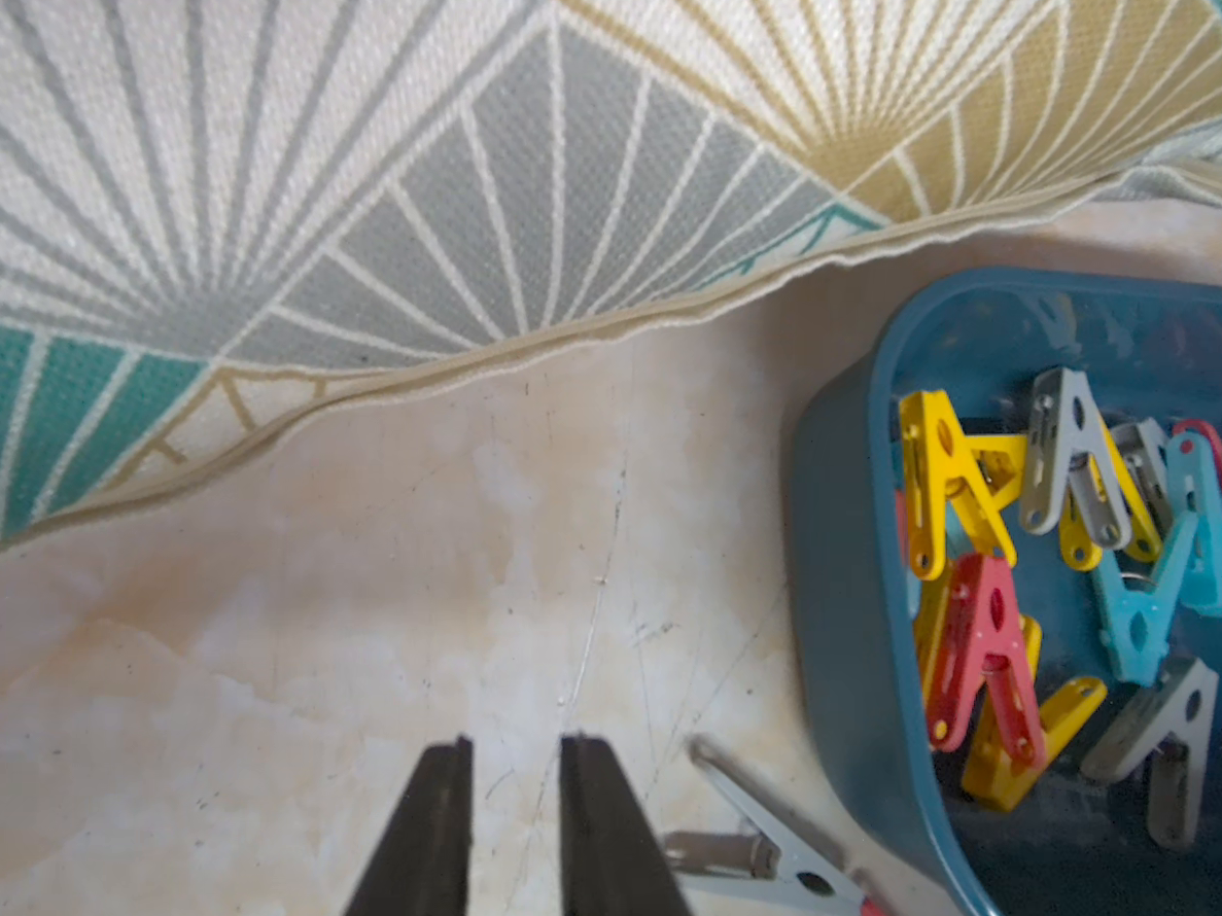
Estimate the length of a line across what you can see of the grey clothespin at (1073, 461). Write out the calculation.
Physical size ≈ 2.8 cm
Endpoints: (1023, 476), (1109, 452)
Apparent size = √((1109 − 1023)² + (476 − 452)²) = 89 px
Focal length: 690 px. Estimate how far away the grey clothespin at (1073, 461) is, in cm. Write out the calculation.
Depth = focal length × physical size / apparent size = 690 × 2.8 / 89 = 21.7 cm
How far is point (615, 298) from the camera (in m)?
0.144
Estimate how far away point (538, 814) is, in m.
0.199
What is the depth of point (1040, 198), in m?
0.180
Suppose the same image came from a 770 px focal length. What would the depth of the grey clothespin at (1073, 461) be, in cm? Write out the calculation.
Depth = focal length × physical size / apparent size = 770 × 2.8 / 89 = 24.2 cm
